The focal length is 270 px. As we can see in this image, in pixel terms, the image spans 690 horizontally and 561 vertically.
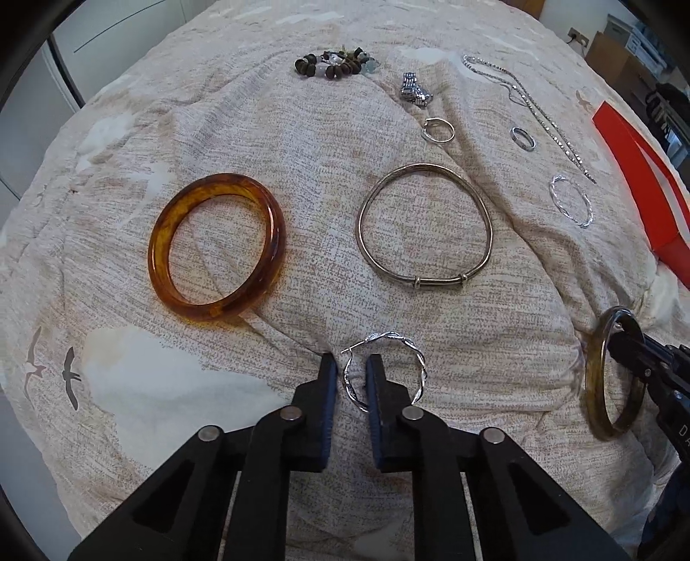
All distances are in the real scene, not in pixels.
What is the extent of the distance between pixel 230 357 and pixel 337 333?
46mm

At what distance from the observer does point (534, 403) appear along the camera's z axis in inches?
3.59

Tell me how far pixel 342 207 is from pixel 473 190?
71 mm

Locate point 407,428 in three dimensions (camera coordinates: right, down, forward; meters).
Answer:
(0.017, 0.040, 0.071)

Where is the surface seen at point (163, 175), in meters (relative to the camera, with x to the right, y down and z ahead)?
(-0.117, -0.074, 0.123)

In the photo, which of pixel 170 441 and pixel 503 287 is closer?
pixel 170 441

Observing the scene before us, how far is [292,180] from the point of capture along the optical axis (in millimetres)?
124

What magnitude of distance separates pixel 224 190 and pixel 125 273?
7.4cm

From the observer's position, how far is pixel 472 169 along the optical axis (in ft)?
0.409

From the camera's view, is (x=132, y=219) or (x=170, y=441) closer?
(x=170, y=441)

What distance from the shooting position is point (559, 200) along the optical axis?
0.392 feet

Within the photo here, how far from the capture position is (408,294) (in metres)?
0.113

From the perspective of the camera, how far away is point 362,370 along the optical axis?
10.2 centimetres

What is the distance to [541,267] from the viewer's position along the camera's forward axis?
0.361 ft

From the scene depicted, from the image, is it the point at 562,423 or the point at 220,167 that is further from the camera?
the point at 220,167

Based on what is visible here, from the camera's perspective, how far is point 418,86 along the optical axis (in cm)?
14.5

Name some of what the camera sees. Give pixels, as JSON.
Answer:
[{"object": "thin silver bangle", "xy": [425, 225]}, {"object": "twisted silver hoop", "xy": [409, 344]}, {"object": "bead bracelet", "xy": [334, 65]}, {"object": "small hoop", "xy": [439, 130]}, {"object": "amber bangle", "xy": [216, 246]}]
